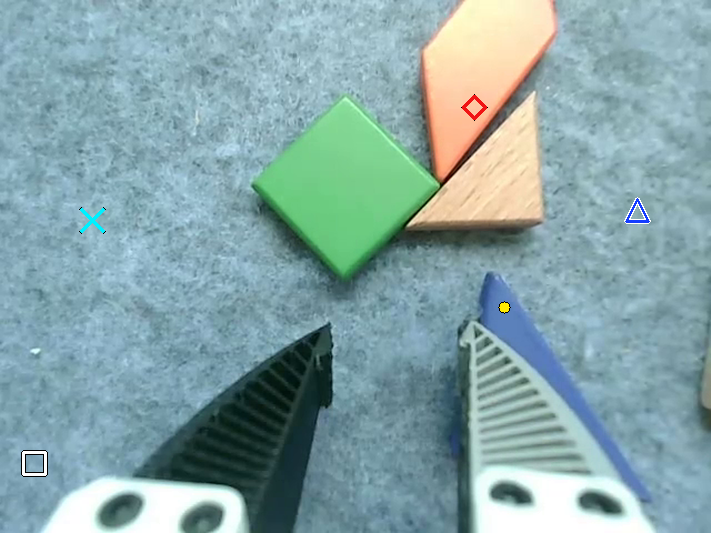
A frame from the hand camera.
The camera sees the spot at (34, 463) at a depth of 13.4 cm.
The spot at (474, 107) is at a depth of 12.9 cm.
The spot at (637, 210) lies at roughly 13.4 cm from the camera.
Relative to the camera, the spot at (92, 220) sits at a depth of 13.9 cm.
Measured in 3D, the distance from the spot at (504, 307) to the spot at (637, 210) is 4.7 cm.
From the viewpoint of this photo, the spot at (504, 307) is 12.4 cm away.
